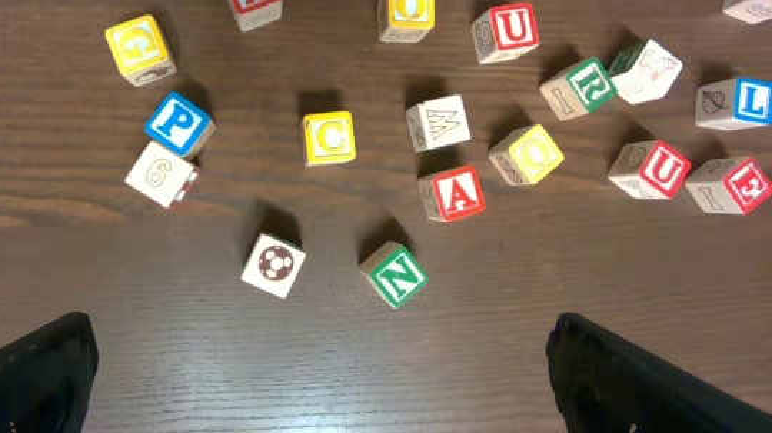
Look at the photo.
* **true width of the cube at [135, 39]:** 31 mm.
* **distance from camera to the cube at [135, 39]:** 276 mm.
